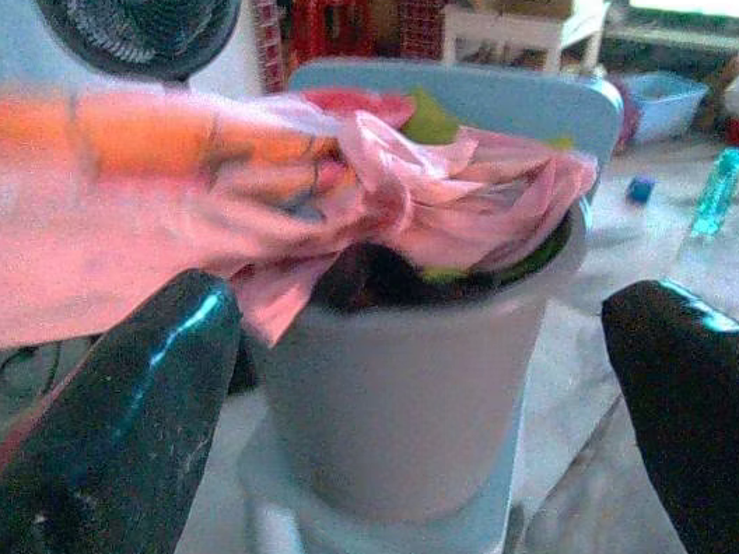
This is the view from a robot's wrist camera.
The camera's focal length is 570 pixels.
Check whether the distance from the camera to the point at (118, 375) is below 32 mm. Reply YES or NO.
NO
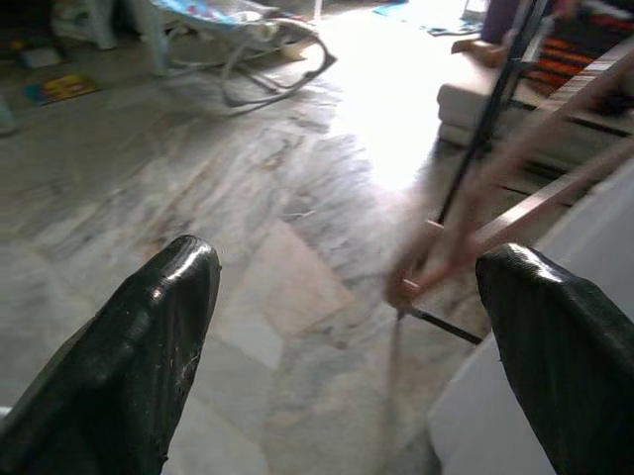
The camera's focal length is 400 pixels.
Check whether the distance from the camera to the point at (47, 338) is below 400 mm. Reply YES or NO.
NO
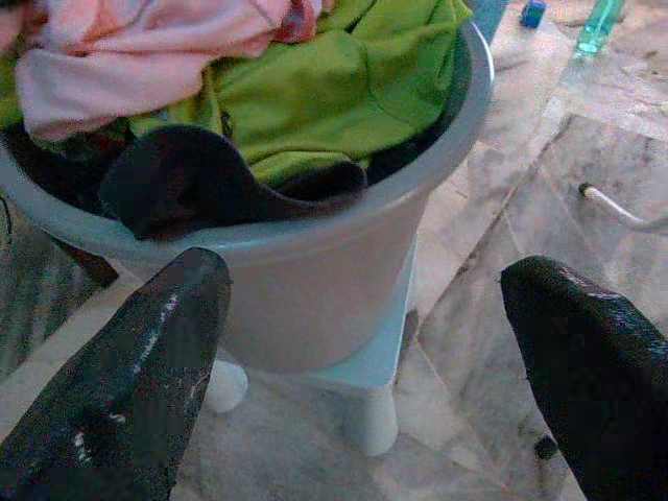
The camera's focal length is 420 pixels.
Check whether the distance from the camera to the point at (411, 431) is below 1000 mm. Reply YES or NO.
YES
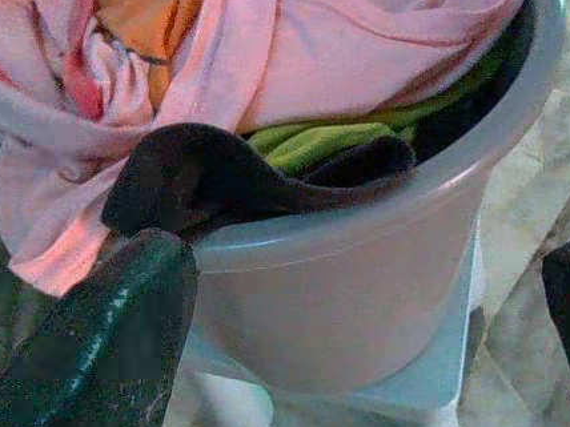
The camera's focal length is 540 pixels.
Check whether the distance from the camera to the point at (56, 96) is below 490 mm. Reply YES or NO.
YES
